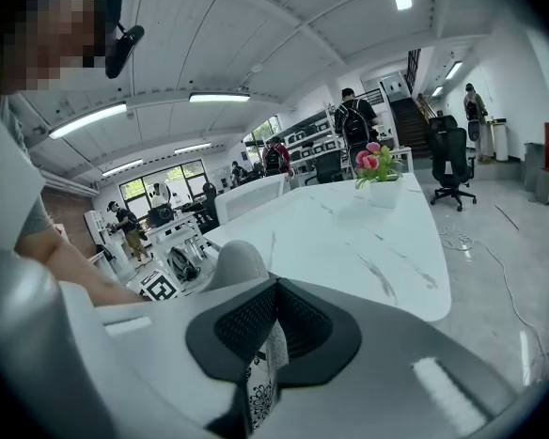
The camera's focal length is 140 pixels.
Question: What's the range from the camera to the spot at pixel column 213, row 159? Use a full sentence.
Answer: The spot at pixel column 213, row 159 is at a depth of 494 cm.

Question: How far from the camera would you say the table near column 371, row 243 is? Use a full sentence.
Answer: From the viewpoint of this photo, the table near column 371, row 243 is 21 cm away.

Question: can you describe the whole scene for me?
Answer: it's a bright indoor workspace with a white marble-patterned table in front, holding a pot of pink flowers. several people are standing further back near shelves, desks and a staircase, and there's a black office chair and a white cable on the floor to the right. part of a person is close to the camera on the left, with their face pixelated.

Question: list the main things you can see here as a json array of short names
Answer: ["white marble-look table", "pink flowers in a white pot", "black office chair", "people", "shelves", "stairs", "ceiling lights", "windows", "white cable", "gripper"]

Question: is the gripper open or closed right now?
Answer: it looks closed, with the tips of the black fingers meeting.

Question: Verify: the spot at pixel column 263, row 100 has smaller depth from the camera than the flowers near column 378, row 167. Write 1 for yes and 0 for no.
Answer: 0

